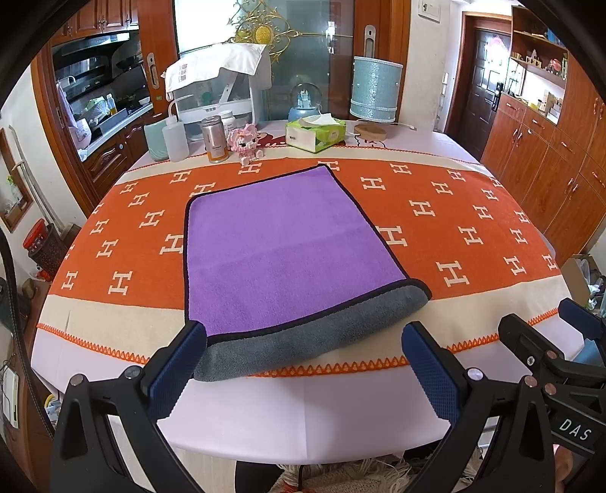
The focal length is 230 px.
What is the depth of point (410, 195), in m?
0.42
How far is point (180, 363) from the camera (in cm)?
8.0
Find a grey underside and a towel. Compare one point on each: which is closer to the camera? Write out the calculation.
Grey underside: pixel (245, 357), depth ~ 21.3 cm
Towel: pixel (291, 276), depth ~ 29.8 cm
Comparison: 21.3 < 29.8
Answer: grey underside
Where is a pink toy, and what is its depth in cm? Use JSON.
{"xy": [242, 141], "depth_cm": 45.9}
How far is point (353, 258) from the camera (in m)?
0.32
